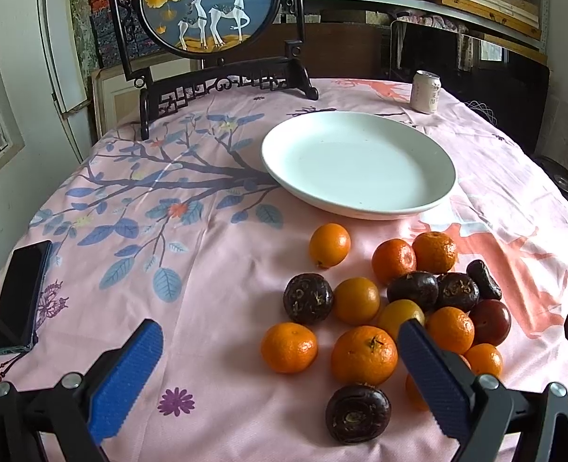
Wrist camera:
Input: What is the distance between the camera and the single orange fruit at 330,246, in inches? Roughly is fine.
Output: About 10 inches.
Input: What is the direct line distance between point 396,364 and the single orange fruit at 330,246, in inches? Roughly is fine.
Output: Best guess: 4 inches.
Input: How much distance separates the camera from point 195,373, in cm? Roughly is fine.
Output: Somewhere near 18 centimeters.
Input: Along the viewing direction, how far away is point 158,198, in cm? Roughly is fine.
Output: I'd estimate 35 centimeters.
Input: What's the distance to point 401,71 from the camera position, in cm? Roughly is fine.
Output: It's roughly 106 centimeters from the lens.
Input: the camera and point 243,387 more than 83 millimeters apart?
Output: yes
